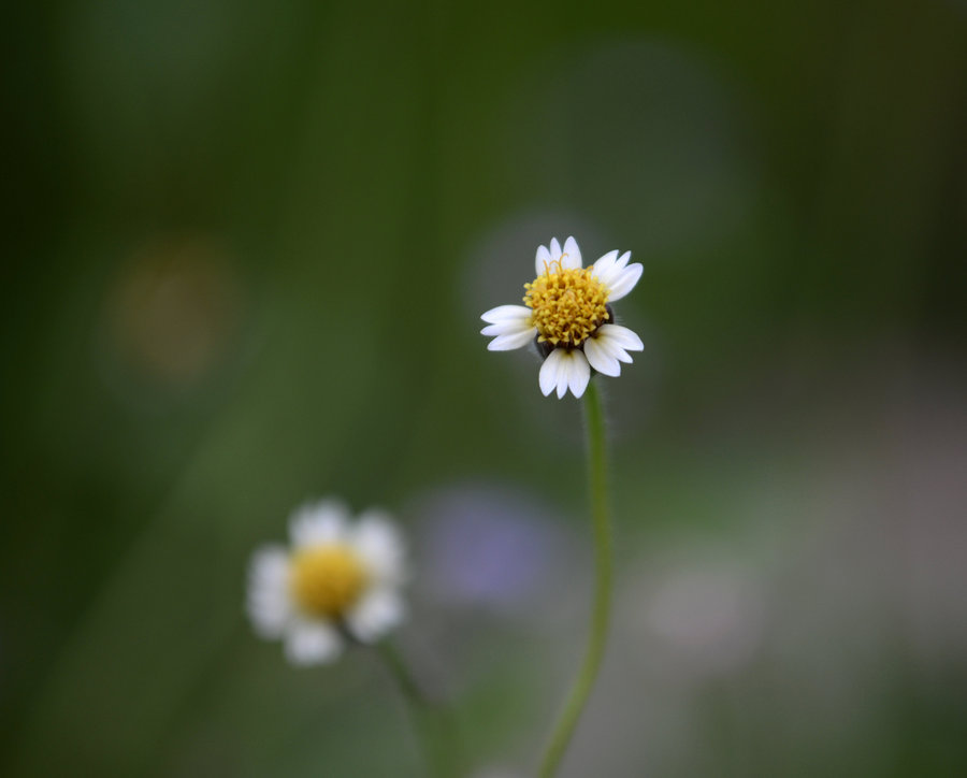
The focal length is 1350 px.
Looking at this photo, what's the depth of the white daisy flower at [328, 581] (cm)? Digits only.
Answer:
10.4
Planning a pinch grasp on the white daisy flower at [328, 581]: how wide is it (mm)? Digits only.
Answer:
13
